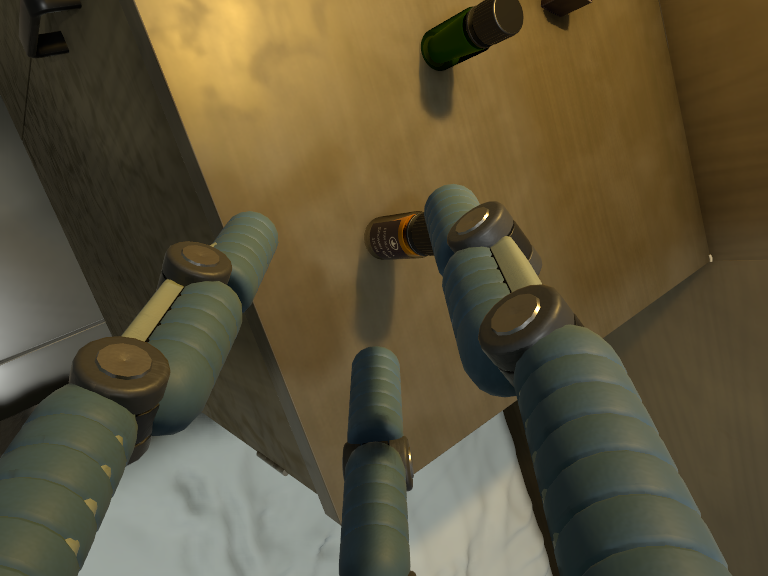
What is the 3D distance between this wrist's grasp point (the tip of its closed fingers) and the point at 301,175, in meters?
0.155

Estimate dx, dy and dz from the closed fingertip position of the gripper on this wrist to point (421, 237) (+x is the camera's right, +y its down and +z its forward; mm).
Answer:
(25, -26, 115)

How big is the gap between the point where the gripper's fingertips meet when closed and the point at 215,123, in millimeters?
157

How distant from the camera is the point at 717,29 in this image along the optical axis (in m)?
0.447

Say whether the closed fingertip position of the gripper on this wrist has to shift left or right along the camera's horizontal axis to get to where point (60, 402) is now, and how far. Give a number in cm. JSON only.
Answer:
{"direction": "left", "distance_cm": 4.0}

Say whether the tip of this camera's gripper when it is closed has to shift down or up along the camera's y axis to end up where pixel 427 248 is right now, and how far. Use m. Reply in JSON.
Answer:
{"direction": "up", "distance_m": 0.021}

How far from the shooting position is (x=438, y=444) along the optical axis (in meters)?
0.358

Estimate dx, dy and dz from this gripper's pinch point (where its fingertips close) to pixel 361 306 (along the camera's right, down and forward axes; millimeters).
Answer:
(-5, 9, 159)

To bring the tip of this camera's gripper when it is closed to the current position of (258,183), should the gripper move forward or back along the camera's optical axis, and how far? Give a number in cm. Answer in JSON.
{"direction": "forward", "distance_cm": 12.5}

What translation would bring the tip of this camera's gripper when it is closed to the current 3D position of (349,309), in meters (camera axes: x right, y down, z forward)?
(-0.012, 0.010, 0.155)

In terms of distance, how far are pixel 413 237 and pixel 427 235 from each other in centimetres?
1.1

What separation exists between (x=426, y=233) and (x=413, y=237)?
0.037 ft

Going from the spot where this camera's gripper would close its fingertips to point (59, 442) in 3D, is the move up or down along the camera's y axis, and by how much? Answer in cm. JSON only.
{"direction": "down", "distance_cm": 2.0}

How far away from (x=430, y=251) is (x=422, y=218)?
17mm

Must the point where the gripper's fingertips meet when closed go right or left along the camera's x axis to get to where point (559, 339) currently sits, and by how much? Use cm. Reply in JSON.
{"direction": "right", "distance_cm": 3.2}

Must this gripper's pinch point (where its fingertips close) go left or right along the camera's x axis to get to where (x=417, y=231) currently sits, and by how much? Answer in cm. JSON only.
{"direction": "right", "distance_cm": 2.4}

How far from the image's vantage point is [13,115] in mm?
854

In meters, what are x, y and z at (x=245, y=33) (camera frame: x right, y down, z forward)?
(-0.068, -0.125, 0.287)

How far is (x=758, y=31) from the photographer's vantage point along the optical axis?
427mm

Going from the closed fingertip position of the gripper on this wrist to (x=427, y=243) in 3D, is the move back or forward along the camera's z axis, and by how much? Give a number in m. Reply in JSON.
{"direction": "forward", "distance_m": 0.113}
